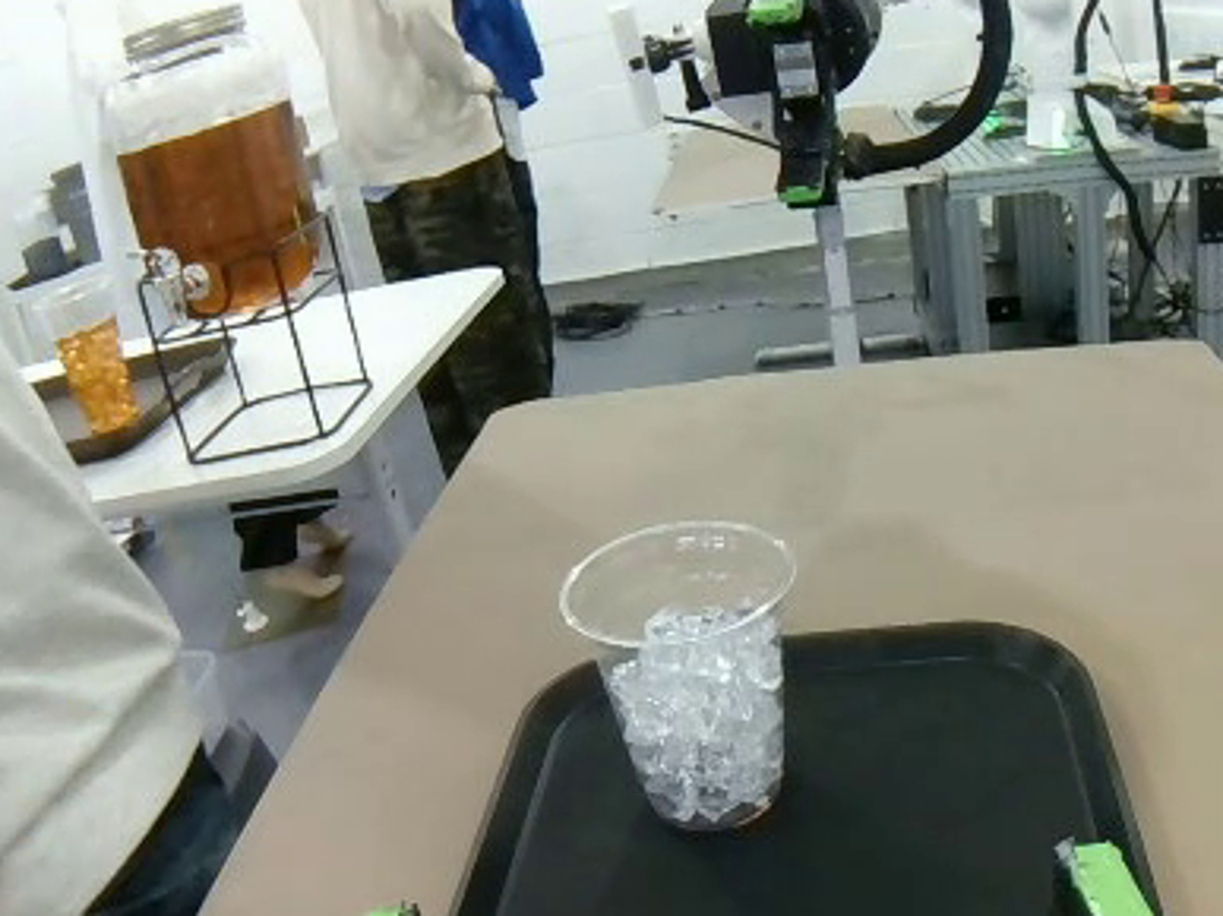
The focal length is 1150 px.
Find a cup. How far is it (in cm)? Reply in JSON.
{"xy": [687, 677], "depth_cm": 42.8}
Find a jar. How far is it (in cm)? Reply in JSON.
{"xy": [222, 165], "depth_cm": 82.0}
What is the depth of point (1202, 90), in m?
2.355
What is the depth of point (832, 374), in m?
0.896
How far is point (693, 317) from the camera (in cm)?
383.0
